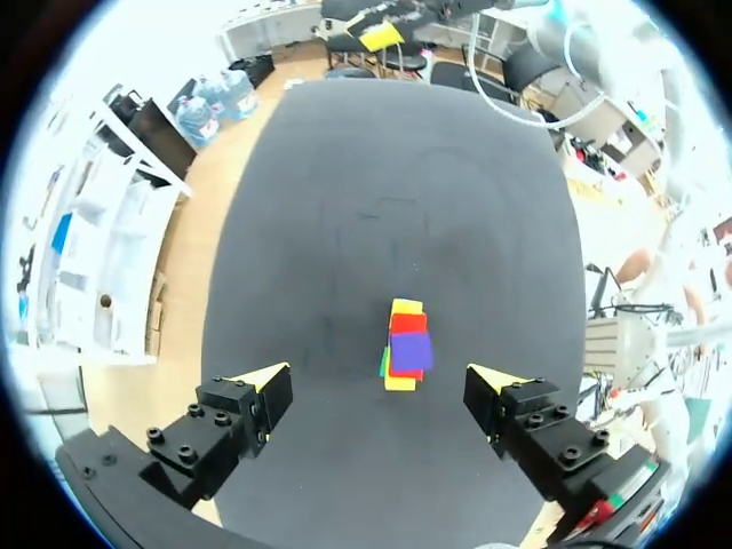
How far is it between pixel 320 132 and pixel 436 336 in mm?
425

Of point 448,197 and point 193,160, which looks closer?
point 448,197

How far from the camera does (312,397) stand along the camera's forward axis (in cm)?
30.4

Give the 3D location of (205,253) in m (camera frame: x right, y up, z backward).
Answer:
(-0.983, 0.150, -1.121)

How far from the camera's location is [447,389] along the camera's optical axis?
12.10 inches

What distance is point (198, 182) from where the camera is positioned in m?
1.219

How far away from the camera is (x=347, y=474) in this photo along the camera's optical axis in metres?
0.276

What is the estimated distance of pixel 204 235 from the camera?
1.144 m

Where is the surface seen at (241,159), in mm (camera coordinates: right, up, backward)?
(-879, 781, -1247)

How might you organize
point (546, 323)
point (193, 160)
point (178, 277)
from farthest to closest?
1. point (193, 160)
2. point (178, 277)
3. point (546, 323)

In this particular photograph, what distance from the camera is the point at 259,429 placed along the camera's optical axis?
0.228 feet

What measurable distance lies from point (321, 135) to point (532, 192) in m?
0.427

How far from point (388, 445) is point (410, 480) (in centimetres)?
8.1

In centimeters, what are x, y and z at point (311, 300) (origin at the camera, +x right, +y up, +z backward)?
(-9.3, -2.9, -33.3)

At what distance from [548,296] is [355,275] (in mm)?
327

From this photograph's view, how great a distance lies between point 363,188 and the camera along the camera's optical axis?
37.2 cm

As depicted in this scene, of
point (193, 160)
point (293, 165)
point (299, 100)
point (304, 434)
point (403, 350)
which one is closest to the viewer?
point (403, 350)

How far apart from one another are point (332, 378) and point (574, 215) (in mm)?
562

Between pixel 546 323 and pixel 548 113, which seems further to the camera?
pixel 548 113

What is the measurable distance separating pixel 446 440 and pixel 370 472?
0.413 ft

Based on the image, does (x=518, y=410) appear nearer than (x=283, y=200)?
Yes

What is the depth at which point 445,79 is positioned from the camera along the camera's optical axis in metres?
0.903

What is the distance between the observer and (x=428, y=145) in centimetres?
39.5
